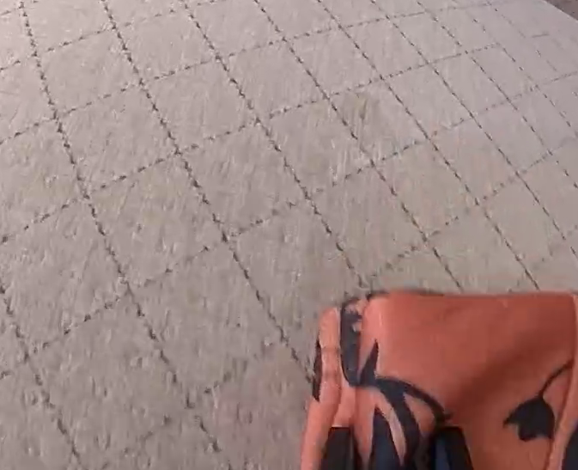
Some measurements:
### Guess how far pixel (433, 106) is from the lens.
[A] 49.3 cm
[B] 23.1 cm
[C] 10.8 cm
B

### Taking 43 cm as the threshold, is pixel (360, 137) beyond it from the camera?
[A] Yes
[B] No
B

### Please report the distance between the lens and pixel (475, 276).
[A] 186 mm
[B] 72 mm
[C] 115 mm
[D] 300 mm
A

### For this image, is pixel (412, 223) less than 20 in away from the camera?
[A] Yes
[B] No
A

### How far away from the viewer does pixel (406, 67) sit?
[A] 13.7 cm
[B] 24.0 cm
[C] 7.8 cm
B

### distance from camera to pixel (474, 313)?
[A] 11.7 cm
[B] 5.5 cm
A

